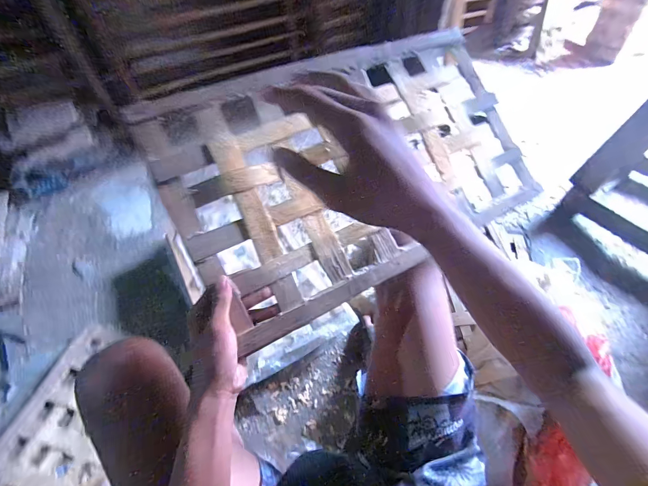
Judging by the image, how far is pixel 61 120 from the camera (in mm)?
1171

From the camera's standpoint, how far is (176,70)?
4.636ft

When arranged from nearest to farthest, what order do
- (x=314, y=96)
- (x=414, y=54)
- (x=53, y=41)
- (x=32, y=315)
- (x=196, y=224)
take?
(x=314, y=96) < (x=196, y=224) < (x=414, y=54) < (x=32, y=315) < (x=53, y=41)

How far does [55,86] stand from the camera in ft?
3.730

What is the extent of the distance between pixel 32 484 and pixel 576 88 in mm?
2189

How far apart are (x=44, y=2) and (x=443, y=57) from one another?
133.7cm

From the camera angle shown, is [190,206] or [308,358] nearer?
[190,206]

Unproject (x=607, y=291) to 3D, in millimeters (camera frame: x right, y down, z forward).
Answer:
(906, 155, 977)

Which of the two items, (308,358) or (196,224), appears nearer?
(196,224)

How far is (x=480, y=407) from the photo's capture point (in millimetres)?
695

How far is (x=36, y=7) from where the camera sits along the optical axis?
1.017m

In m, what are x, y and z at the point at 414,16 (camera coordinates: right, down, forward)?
(0.365, -0.916, 1.238)

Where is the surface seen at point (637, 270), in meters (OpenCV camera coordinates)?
(1.066, 0.093, 1.040)

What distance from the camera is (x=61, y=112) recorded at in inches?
45.94

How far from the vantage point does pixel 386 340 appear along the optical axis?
1.476 ft

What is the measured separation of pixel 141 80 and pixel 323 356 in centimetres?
138.9

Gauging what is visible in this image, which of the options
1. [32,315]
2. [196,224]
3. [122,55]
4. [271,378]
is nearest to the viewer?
[196,224]

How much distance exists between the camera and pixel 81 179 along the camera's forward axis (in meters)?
1.207

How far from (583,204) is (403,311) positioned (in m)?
1.083

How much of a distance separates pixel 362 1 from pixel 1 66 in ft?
4.344

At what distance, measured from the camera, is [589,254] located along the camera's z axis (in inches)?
44.85

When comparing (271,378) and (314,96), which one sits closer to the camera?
(314,96)

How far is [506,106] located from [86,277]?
1996mm
